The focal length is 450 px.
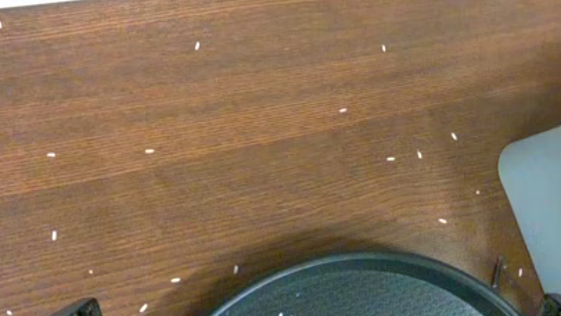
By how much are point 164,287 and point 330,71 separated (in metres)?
0.223

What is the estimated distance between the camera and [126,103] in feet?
1.199

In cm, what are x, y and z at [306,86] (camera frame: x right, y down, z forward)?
(2.4, -6.2, 39.2)

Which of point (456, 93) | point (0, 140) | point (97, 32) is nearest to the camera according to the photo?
point (0, 140)

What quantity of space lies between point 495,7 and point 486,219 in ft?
0.736

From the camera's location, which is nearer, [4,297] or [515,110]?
[4,297]

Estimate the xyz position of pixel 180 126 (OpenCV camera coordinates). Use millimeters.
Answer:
(-78, -25, 367)

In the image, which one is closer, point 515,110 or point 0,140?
point 0,140

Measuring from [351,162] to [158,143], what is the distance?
0.512 feet

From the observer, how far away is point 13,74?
35.9cm

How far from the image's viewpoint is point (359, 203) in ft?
1.216

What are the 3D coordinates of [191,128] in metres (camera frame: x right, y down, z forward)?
(-0.070, -0.024, 0.367)

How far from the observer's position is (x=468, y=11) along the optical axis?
0.440 meters

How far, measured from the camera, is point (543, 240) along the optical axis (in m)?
0.361

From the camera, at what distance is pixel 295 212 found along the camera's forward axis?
0.361 metres

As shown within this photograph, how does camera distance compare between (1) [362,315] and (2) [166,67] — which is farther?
(2) [166,67]

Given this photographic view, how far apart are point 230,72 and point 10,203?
18.8 centimetres

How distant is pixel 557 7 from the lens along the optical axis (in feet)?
1.511

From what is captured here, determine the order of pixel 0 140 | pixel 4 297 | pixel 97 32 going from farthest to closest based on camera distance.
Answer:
1. pixel 97 32
2. pixel 0 140
3. pixel 4 297

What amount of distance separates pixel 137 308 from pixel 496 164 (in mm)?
324

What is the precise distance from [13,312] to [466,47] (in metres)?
0.433

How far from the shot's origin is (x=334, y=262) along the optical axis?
33.9 cm

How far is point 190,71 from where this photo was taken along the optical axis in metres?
0.380
